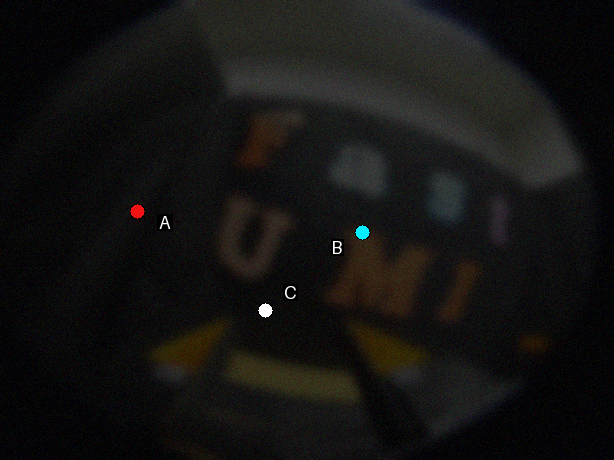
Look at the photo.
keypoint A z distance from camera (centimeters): 60.8
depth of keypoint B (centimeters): 71.9
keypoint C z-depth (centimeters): 76.1
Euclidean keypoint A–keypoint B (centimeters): 88.9
